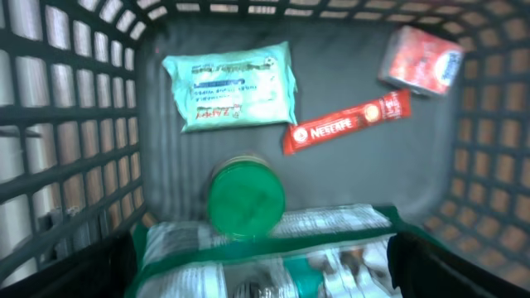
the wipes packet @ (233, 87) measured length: 121 millimeters.
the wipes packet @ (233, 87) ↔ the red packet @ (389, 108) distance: 174 millimeters.
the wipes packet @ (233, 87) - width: 71 millimeters.
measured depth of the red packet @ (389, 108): 299 millimeters.
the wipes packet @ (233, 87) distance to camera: 262 millimeters.
